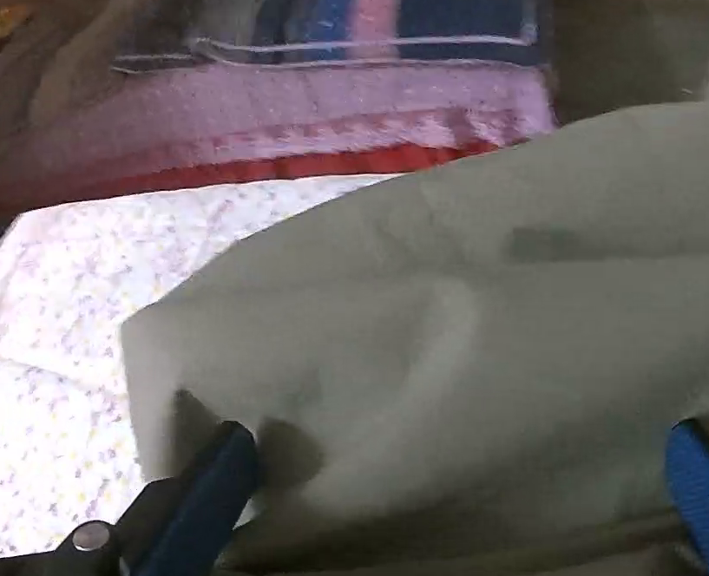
How far does the camera sit from the point at 60,346? around 21.4 cm
How far does the camera sit from the point at 217,487? around 9.6 cm
How far does the camera sit from the point at 433,260? around 12.7 cm
How far does the camera sit from the point at 52,501? around 16.5 cm
How far does the camera sit from the point at 151,384? around 13.4 cm
How far does the camera sit from the point at 414,285? around 11.5 cm
Using depth, how far is the point at 52,501 from the point at 433,260? around 16.3 cm
